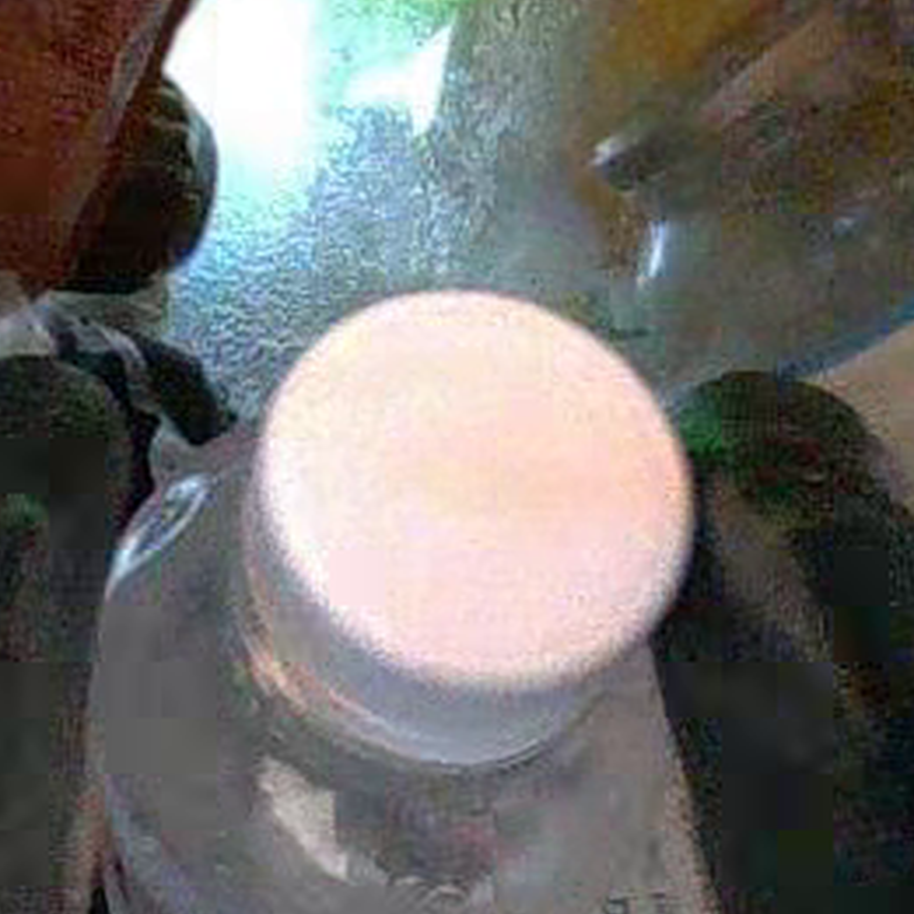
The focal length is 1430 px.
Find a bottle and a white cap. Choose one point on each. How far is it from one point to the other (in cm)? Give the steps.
Bottle: pixel (369, 670), depth: about 8.6 cm
White cap: pixel (471, 495), depth: about 8.8 cm
Difference in the image plane: about 1.2 cm
Depth difference = 8.8 - 8.6 = 0.2 cm
Distance = sqrt(difference in the image plane^2 + depth difference^2) = sqrt(1.2^2 + 0.2^2) = 1.2 cm
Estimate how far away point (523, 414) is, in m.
0.09
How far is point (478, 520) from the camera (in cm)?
8.8
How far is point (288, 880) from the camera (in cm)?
11.7
